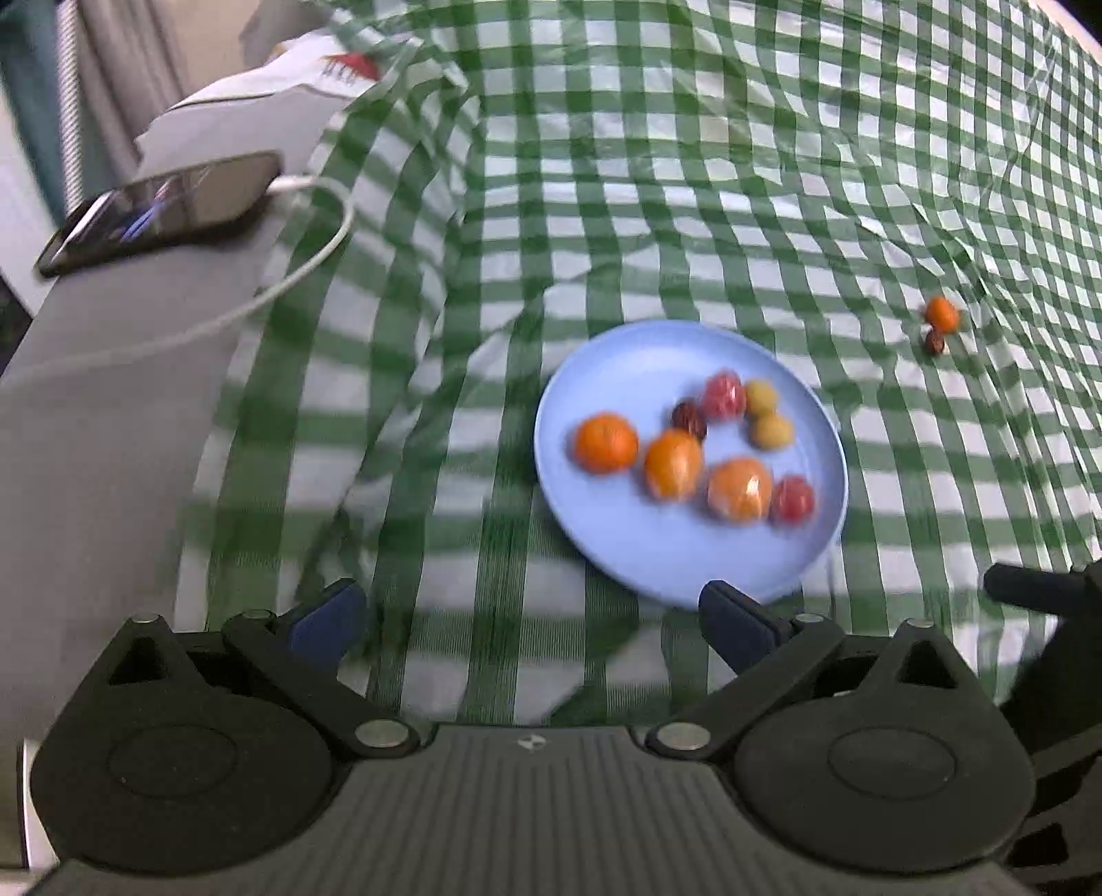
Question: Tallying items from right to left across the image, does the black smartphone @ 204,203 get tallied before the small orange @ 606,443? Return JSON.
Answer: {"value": "no"}

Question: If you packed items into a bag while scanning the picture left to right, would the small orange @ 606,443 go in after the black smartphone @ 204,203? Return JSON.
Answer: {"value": "yes"}

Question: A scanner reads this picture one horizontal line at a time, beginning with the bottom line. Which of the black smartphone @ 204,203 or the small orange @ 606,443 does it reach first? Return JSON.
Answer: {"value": "the small orange"}

